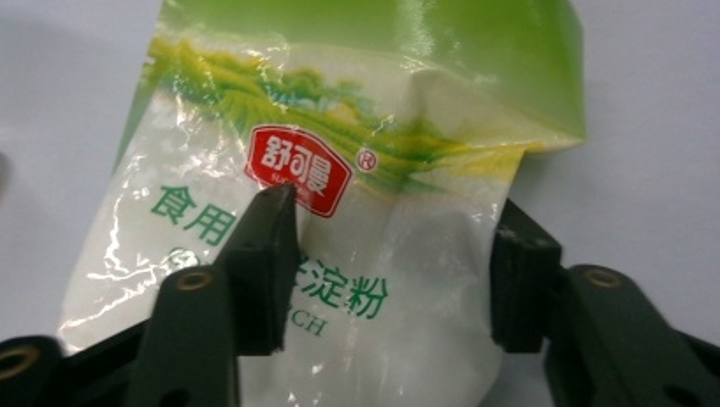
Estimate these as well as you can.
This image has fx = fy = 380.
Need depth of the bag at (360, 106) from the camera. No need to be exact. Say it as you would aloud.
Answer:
ten centimetres
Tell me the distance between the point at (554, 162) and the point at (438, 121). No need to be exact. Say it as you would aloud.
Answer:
five centimetres
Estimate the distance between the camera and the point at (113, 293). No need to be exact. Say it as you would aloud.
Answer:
ten centimetres
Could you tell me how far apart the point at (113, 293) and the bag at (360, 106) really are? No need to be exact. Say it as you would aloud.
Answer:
eight centimetres
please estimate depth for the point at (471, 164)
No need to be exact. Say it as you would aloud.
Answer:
nine centimetres
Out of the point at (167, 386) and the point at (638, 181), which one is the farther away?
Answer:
the point at (638, 181)
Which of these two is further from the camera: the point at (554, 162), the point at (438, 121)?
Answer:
the point at (554, 162)
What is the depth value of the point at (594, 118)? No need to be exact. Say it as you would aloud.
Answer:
twelve centimetres
